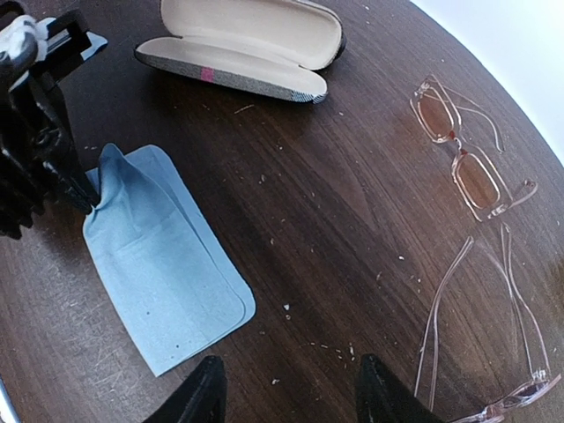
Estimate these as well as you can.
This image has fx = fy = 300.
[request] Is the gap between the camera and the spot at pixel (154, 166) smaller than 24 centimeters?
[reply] yes
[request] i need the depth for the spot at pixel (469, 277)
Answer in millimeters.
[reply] 209 millimeters
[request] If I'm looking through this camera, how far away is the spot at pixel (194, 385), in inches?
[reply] 2.8 inches
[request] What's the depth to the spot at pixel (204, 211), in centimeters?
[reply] 18.2 centimeters
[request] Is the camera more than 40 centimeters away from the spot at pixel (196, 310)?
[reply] no
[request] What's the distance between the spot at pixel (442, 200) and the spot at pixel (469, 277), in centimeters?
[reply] 7.0 centimeters
